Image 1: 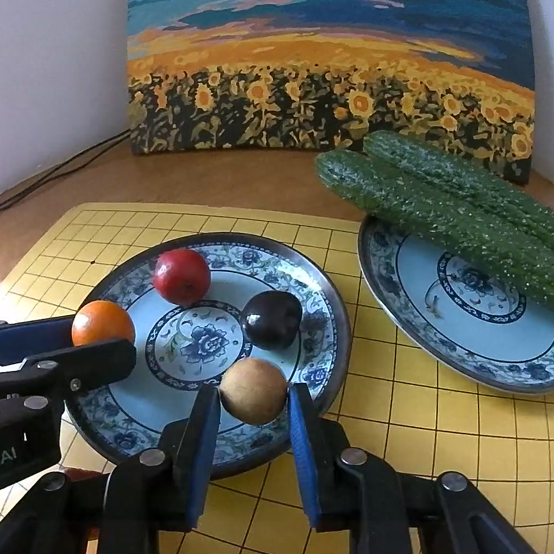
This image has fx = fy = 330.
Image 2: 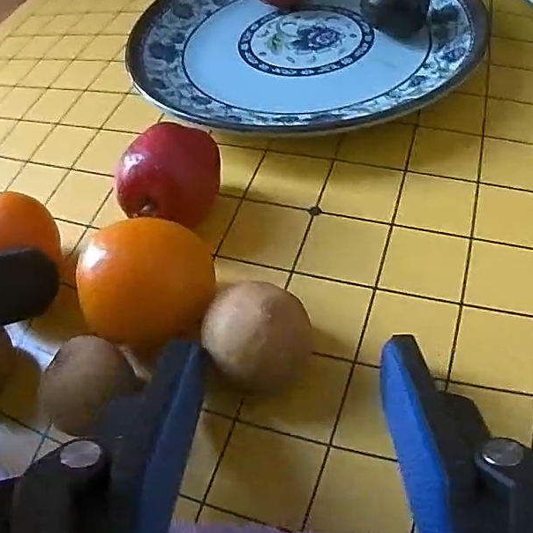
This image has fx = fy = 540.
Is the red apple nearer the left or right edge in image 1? Left.
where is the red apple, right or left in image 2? Left.
